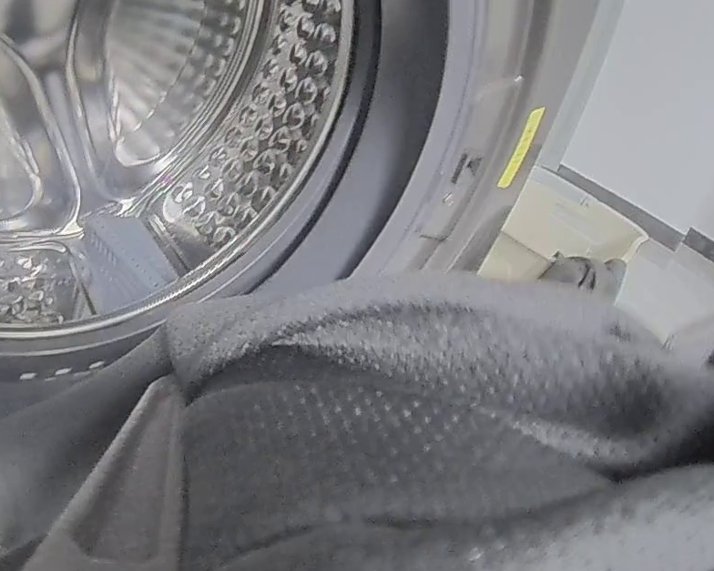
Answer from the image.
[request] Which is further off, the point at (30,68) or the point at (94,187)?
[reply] the point at (94,187)
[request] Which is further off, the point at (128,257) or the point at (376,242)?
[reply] the point at (128,257)
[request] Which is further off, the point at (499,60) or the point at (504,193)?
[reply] the point at (504,193)
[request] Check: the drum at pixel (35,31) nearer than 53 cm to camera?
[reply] yep
